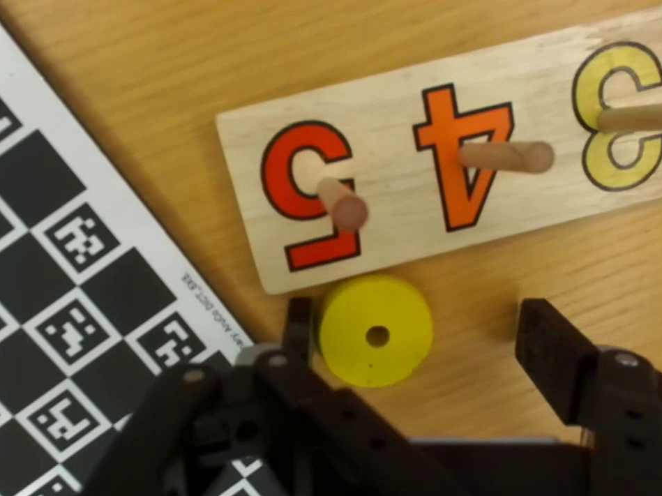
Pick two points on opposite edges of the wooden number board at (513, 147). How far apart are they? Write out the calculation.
Actual span: about 5.3 cm
Edges: (489, 48), (534, 229)
Apparent span = sqrt((534 - 489)^2 + (229 - 48)^2) = 187 px
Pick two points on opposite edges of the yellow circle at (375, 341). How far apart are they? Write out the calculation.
Actual span: about 3.6 cm
Edges: (375, 275), (375, 388)
Apparent span = 388 - 275 = 113 px
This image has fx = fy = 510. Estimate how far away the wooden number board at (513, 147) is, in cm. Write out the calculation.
Depth = focal length * actual span / apparent span = 510 * 5.3 / 187 = 14.5 cm
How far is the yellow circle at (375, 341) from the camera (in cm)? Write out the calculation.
Depth = focal length * actual span / apparent span = 510 * 3.6 / 113 = 16.2 cm
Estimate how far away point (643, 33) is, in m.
0.141
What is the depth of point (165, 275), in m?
0.150
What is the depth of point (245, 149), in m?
0.140
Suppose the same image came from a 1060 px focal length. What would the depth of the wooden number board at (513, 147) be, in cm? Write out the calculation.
Depth = focal length * actual span / apparent span = 1060 * 5.3 / 187 = 30.0 cm
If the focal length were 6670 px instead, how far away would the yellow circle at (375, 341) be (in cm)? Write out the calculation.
Depth = focal length * actual span / apparent span = 6670 * 3.6 / 113 = 212.5 cm
